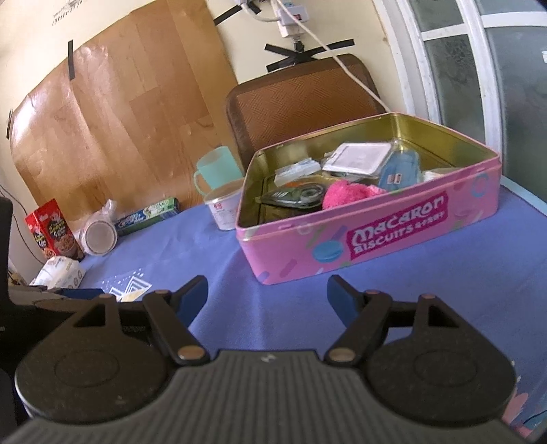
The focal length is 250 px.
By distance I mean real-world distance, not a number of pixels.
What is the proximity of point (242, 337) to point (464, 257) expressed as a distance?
20.8 cm

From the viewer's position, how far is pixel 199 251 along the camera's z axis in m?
0.347

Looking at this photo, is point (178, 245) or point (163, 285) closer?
point (163, 285)

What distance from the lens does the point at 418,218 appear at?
0.651ft

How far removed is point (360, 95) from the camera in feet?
1.649

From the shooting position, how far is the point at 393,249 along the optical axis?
0.217m

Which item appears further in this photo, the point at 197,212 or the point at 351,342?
the point at 197,212

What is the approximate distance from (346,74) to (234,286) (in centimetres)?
50.0

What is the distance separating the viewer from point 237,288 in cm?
25.0

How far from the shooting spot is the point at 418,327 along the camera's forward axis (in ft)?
0.206

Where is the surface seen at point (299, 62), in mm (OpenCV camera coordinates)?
(73, -347, 487)

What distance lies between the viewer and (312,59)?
1.591ft

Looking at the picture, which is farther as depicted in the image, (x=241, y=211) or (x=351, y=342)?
(x=241, y=211)

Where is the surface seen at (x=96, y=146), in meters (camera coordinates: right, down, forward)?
(-0.434, -0.186, 0.530)

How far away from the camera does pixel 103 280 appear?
1.218ft

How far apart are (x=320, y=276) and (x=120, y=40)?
0.645 m

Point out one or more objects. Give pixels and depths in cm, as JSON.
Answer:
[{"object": "tin", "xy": [369, 239], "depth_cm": 21.1}]

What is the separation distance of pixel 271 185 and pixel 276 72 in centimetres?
28.2
